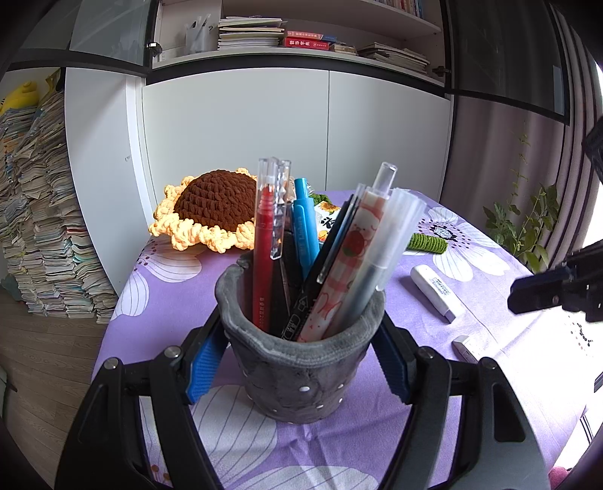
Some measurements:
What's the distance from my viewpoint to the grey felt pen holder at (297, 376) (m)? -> 0.072 m
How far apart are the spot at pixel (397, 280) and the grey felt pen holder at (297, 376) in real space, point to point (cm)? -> 20.7 cm
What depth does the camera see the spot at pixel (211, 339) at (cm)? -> 8.5 cm
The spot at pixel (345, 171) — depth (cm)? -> 69.5 cm
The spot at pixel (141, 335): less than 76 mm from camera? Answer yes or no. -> no
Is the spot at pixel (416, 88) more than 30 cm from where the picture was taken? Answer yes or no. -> yes
